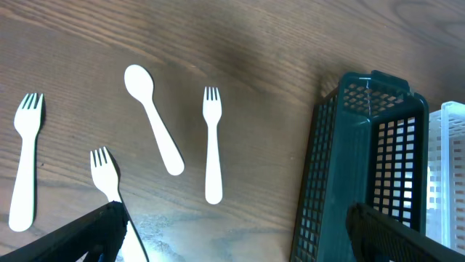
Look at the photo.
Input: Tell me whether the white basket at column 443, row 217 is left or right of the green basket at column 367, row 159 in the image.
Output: Right
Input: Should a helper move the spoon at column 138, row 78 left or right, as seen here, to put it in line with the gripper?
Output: Right
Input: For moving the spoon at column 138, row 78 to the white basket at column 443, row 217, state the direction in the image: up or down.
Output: Down
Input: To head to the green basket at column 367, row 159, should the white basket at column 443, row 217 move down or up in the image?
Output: Up
